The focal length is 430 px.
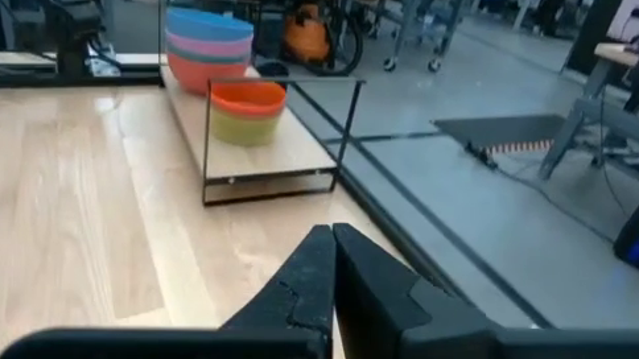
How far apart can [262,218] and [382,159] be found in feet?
6.695

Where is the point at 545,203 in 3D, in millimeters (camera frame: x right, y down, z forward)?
(1259, 134, 2482)

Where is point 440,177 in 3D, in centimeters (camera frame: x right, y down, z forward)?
(68.7, -1.3, 251.2)

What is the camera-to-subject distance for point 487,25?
20.852 ft

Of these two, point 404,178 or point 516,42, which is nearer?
point 404,178

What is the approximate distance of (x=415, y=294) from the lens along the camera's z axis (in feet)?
0.227

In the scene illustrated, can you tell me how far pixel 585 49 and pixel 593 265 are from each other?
11.854ft

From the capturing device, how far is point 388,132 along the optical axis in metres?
2.872

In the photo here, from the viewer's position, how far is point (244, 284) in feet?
1.559

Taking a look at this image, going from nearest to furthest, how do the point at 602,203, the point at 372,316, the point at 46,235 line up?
the point at 372,316 → the point at 46,235 → the point at 602,203

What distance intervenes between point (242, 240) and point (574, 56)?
5453 mm

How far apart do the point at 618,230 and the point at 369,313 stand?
2.808 m

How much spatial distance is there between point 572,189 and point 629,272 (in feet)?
2.282

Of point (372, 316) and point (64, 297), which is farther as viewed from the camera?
point (64, 297)

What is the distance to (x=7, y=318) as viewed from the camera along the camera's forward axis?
37.6 cm

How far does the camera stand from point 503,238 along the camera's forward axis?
2.133 m

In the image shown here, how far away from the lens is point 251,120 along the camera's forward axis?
0.597 meters

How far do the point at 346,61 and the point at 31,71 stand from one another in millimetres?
3274

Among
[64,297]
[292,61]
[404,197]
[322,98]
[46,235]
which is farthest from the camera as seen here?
[292,61]

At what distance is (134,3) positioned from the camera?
4282 millimetres

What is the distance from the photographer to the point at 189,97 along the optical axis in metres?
0.734

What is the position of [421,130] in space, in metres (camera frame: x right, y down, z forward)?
(0.700, -0.345, 3.009)

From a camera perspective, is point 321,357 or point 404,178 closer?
point 321,357
